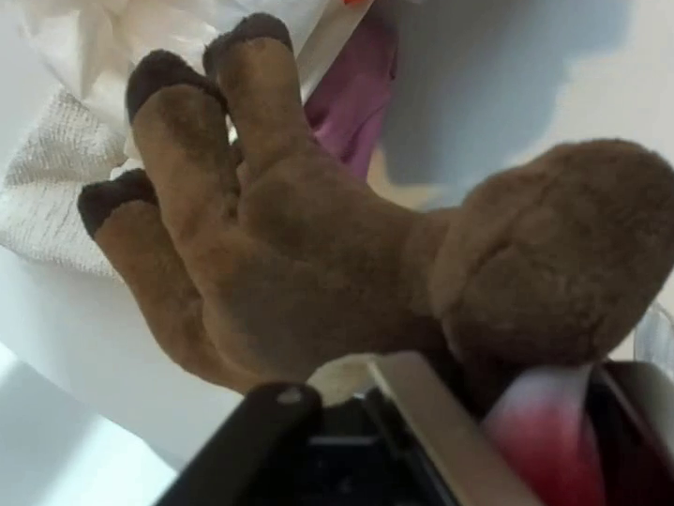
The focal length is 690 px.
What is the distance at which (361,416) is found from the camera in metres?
0.122

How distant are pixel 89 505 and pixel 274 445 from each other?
0.826 meters

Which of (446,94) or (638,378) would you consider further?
(446,94)

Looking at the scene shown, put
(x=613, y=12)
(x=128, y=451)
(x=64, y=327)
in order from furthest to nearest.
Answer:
(x=128, y=451)
(x=64, y=327)
(x=613, y=12)

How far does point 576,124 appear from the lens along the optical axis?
453mm

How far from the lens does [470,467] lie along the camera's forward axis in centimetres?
9.4

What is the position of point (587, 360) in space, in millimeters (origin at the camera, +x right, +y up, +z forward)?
(44, -19, 117)

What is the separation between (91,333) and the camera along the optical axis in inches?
28.36

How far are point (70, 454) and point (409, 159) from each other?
2.082ft

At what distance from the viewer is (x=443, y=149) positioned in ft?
1.613

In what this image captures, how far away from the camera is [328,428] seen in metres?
0.115

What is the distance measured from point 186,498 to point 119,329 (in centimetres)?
64.1

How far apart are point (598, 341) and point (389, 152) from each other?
0.401m

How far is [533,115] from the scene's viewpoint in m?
0.458

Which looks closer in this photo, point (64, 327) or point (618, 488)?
point (618, 488)

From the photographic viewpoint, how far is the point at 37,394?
0.963m

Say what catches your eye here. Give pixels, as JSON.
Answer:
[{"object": "white knitted cloth", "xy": [49, 182]}]

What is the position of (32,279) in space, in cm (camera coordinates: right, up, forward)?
(-29.5, -2.6, 69.3)
